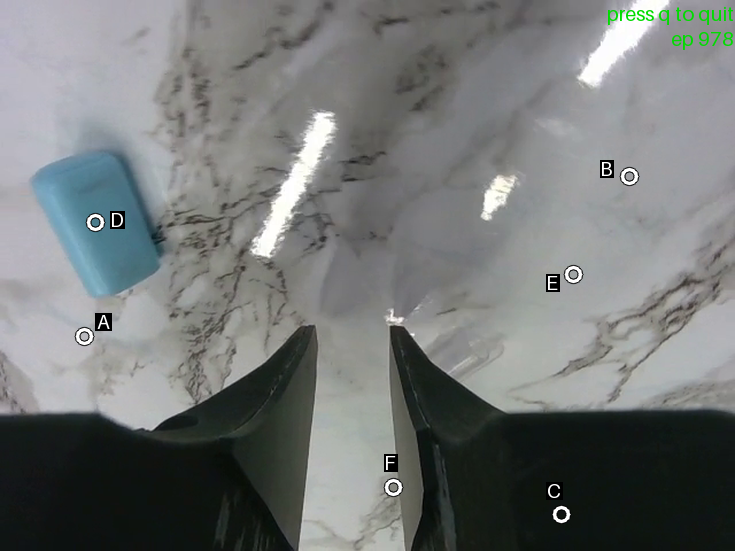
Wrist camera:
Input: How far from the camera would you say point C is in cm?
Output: 3.0cm from the camera.
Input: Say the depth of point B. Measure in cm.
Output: I'd estimate 11.8cm.
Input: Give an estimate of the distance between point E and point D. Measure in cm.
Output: The distance is about 14.2cm.
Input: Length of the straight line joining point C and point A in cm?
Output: Estimated: 20.2cm.
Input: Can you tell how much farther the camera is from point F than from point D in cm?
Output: By about 9.0cm.
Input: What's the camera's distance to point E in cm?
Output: I'd say 13.7cm.
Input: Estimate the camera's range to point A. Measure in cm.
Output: Point A sits about 18.4cm away.
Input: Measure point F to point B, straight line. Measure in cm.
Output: Roughly 17.3cm.
